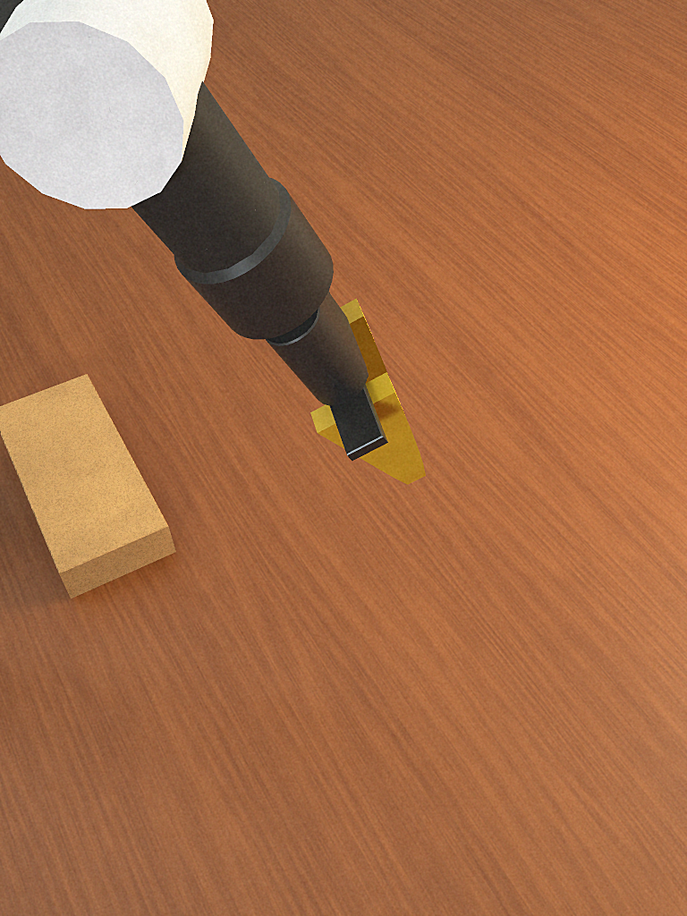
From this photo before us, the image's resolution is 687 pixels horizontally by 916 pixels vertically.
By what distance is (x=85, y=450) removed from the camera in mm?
783

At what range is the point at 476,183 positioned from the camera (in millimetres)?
1084

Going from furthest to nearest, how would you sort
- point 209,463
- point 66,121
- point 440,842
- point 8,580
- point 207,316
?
1. point 207,316
2. point 209,463
3. point 8,580
4. point 440,842
5. point 66,121

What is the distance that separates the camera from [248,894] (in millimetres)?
584

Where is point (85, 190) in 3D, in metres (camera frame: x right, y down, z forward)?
(-0.075, -0.077, 0.270)

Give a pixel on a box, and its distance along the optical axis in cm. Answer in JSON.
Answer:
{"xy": [83, 486], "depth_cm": 75.8}

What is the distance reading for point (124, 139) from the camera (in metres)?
0.257

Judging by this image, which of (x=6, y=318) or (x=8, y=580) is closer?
(x=8, y=580)

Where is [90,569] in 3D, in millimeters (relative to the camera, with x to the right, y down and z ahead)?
(-194, 86, 718)

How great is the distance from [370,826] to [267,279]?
417 mm

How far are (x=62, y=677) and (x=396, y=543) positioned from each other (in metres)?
0.275

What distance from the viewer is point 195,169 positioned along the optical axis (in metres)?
0.286

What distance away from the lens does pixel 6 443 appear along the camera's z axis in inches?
31.16

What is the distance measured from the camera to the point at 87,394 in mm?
827

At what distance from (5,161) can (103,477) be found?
1.702 ft

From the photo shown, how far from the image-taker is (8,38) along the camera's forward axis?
23.7cm

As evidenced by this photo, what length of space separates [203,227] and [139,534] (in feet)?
1.499
